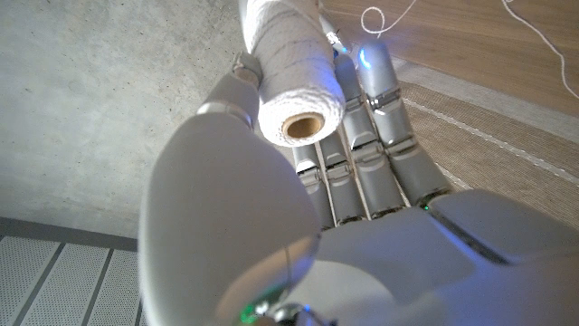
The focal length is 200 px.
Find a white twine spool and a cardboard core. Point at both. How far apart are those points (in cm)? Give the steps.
White twine spool: pixel (286, 42), depth ≈ 11.2 cm
Cardboard core: pixel (302, 126), depth ≈ 12.3 cm
Difference in the image plane ≈ 4.2 cm
Depth difference = 12.3 - 11.2 = 1.1 cm
Straight-line distance = sqrt(difference in the image plane^2 + depth difference^2) = sqrt(4.2^2 + 1.1^2) = 4.3 cm
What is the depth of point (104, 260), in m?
0.983
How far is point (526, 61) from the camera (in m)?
0.355
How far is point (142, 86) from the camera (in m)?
0.801
